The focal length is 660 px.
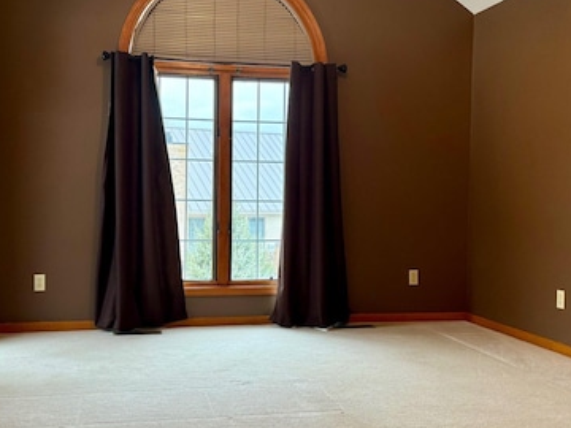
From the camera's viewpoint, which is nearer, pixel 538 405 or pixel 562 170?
pixel 538 405

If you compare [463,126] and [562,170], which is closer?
[562,170]

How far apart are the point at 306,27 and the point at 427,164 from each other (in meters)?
1.33

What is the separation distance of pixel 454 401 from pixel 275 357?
3.57 feet

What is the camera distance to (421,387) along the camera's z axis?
3.26 m

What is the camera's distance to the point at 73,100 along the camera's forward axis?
4.34 metres

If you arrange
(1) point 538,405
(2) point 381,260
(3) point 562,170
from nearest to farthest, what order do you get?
(1) point 538,405 < (3) point 562,170 < (2) point 381,260

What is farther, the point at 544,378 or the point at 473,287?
the point at 473,287

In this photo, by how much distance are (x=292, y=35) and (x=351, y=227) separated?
1437mm

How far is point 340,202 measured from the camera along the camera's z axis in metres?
4.68

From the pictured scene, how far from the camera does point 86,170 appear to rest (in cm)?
437

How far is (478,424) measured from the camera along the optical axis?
9.06 feet

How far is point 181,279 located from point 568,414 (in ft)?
8.33

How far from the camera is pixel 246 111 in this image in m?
4.73

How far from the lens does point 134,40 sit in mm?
4453

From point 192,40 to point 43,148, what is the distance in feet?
4.11

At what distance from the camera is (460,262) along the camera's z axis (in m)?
5.01

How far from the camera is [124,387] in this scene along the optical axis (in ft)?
10.2

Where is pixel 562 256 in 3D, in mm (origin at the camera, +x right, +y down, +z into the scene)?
(1661, 253, 4078)

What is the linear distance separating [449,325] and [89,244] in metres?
2.59

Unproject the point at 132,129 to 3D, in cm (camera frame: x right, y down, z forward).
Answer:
(-101, -56, 431)

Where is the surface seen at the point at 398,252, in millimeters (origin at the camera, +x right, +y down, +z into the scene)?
(827, 285, 4902)

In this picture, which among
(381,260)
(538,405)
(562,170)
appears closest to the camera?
(538,405)
